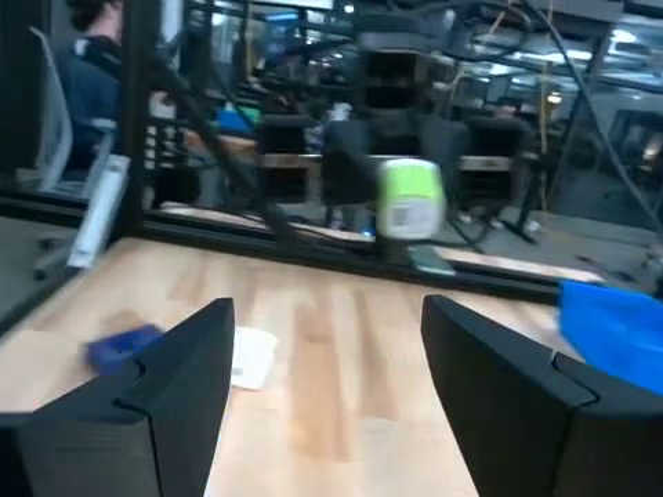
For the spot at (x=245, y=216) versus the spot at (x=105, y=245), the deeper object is the spot at (x=245, y=216).
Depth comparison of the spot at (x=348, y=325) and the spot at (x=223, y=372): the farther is the spot at (x=348, y=325).
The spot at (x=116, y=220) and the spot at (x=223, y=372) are 53.6 centimeters apart.
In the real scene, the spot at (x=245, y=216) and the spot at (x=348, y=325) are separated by 29.1 centimeters, point to point.
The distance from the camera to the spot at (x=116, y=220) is 55.9 centimeters.
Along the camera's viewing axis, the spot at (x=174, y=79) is 51.7 centimeters out.
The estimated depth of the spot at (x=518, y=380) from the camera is 7.1 centimeters.
